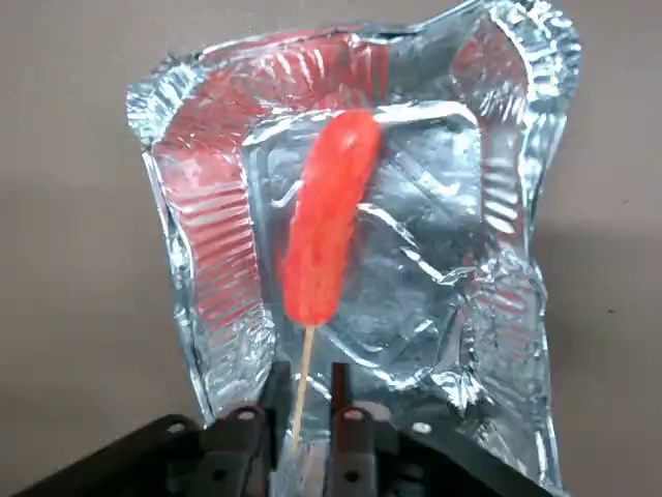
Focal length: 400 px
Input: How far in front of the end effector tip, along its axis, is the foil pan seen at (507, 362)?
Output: about 0.01 meters
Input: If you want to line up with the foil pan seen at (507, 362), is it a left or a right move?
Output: right
